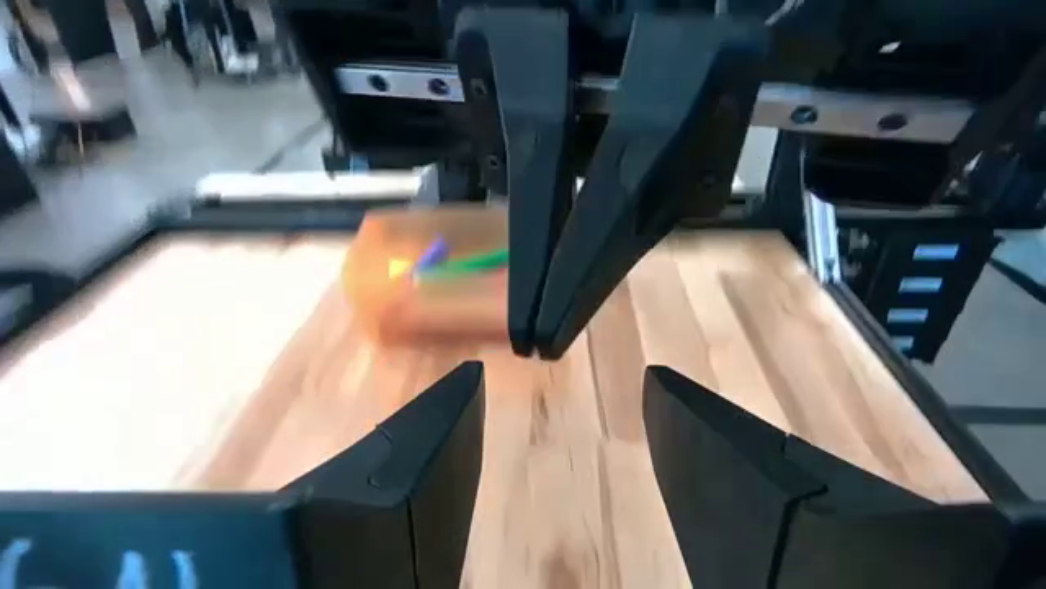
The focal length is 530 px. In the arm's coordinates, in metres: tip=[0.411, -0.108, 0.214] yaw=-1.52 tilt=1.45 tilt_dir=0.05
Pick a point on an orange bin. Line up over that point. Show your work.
Orange bin: at (427, 311)
Going straight down, the gripper lands at: (575, 392)
Error right in the picture: about -0.092 m
Error up in the picture: about 0.291 m
Picture right, in the arm's axes = (cos(yaw), sin(yaw)) = (cos(-1.52), sin(-1.52)) = (0.051, -0.999)
Picture up, in the arm's axes = (-sin(yaw), cos(yaw)) = (0.999, 0.051)
Move = error right * picture right + error up * picture up = -0.092 * (0.051, -0.999) + 0.291 * (0.999, 0.051) = (0.286, 0.107) m
Goal = tip + move = (0.411, -0.108) + (0.286, 0.107) = (0.697, -0.001) m
Distance to move = sqrt(0.286^2 + 0.107^2) = 0.305 m
Lined up already (within 0.02 m)? 0.305 >= 0.02, so no
